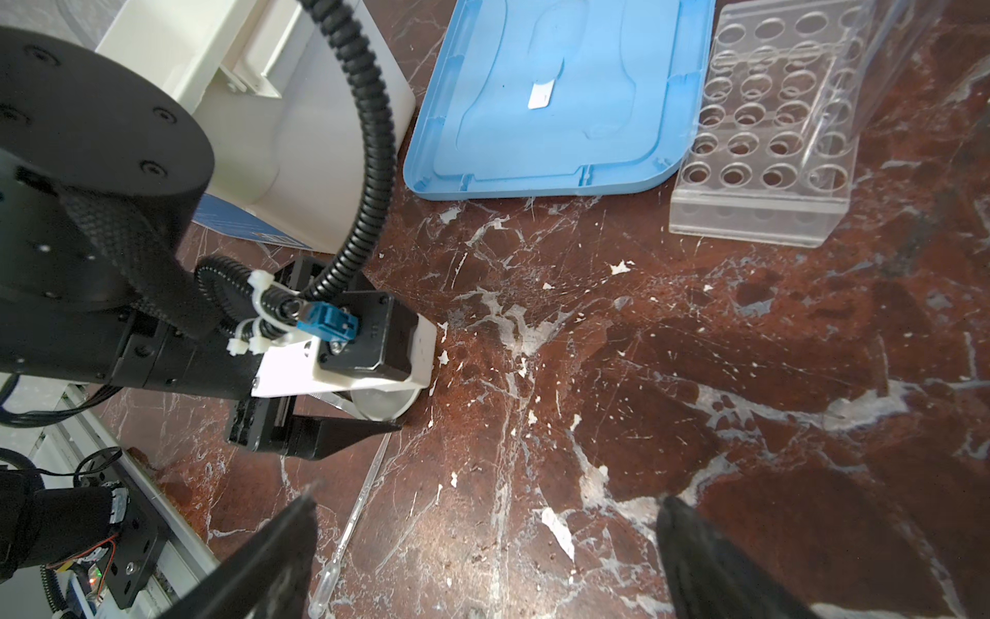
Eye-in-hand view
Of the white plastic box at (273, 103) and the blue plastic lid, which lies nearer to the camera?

white plastic box

